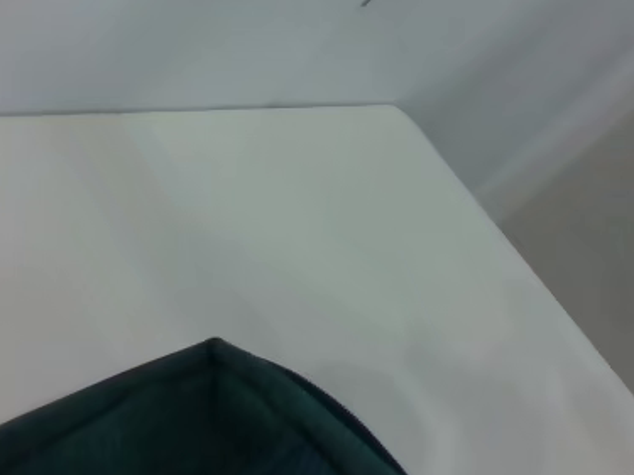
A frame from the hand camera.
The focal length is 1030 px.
[INFO] closest between the spot at pixel [100, 166] and the spot at pixel [555, 464]: the spot at pixel [100, 166]
[INFO] distance from camera to the spot at pixel [178, 343]: 52.5 cm
[INFO] measured depth of the spot at pixel [22, 244]: 49.4 cm
[INFO] the spot at pixel [393, 435] camera range: 60.5 cm
[INFO] range to the spot at pixel [24, 264]: 48.6 cm
[INFO] sensor-to-spot at pixel [269, 306] distance: 60.0 cm
